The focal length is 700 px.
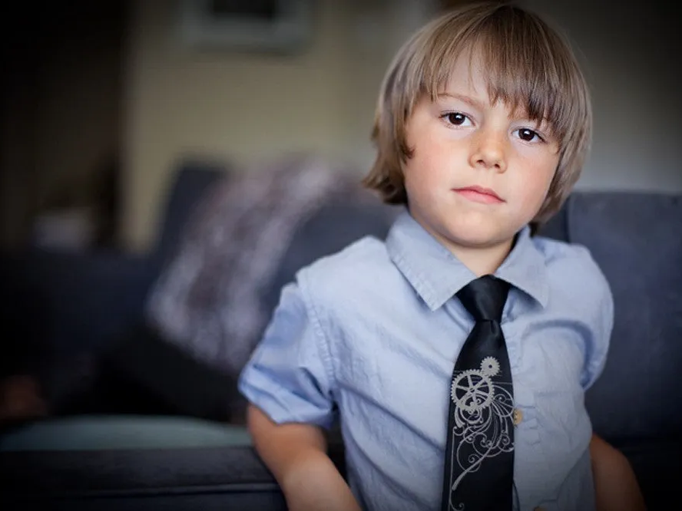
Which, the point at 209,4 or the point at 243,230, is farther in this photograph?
the point at 209,4

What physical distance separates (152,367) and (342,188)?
0.54m

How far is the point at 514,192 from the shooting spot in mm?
678

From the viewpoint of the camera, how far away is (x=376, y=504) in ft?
2.29

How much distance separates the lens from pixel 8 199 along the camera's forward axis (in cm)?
366

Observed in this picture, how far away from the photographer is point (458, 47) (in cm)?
68

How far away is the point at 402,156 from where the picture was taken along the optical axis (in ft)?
2.44

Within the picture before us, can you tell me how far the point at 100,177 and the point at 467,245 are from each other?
11.5 ft

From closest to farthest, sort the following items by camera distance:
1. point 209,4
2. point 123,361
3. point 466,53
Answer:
point 466,53 → point 123,361 → point 209,4

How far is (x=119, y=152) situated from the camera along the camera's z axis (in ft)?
12.6

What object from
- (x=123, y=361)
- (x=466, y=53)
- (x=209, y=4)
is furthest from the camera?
(x=209, y=4)

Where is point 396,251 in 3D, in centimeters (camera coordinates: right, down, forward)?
(6, 0, 76)

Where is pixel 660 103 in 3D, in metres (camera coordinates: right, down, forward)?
(0.57, -0.27, 1.26)

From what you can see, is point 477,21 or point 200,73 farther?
point 200,73

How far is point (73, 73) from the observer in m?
3.86

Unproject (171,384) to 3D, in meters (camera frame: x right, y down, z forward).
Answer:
(-0.33, 0.25, 1.37)

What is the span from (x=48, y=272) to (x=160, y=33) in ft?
4.96

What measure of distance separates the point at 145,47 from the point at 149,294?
5.11ft

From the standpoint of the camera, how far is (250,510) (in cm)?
70

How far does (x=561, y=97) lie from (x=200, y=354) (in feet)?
3.30

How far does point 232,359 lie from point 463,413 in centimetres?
83

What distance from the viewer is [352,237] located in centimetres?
122

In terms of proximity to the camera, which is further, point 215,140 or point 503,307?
point 215,140
